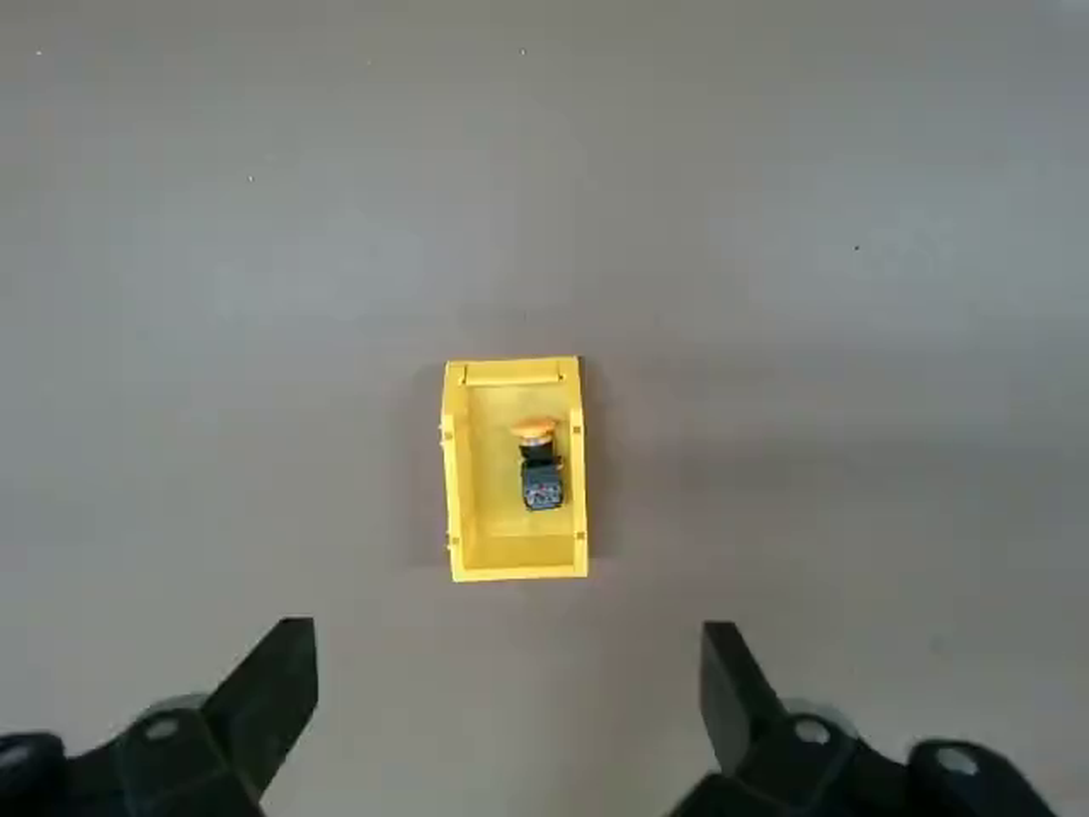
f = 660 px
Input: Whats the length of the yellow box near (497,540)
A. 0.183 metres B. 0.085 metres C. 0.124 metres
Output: A
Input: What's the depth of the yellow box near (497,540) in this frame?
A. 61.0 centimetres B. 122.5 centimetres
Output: A
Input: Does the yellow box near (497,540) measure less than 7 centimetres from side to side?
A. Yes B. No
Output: B
